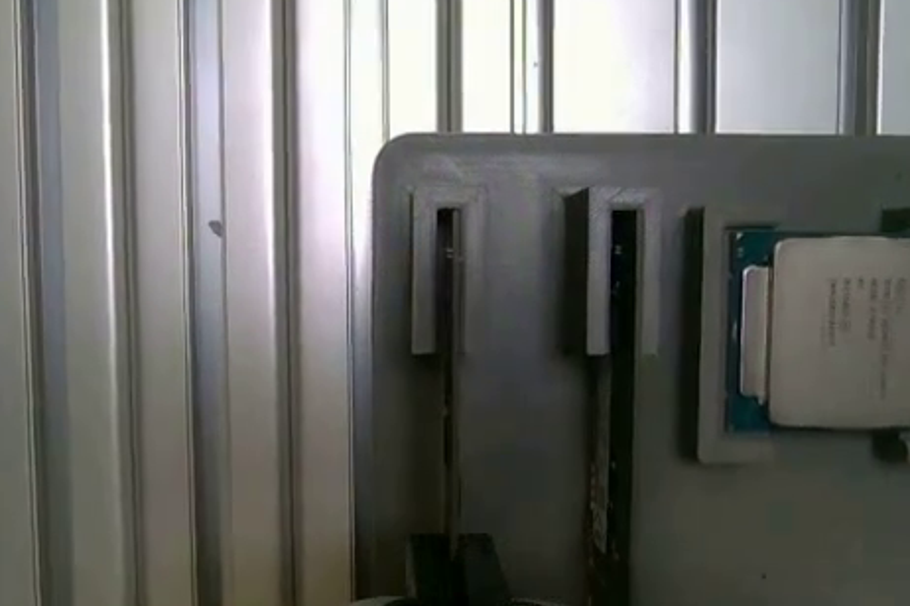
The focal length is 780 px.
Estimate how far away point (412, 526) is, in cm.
18.8
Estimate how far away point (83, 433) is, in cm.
19.5
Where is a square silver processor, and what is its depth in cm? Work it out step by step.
Position in the image: (855, 353)
Opposite edges: (856, 237), (856, 427)
Size in the image = 427 - 237 = 190 px
Actual size ~ 4.2 cm
Depth = focal length * actual size / size in the image = 780 * 4.2 / 190 = 17.2 cm
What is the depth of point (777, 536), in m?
0.186
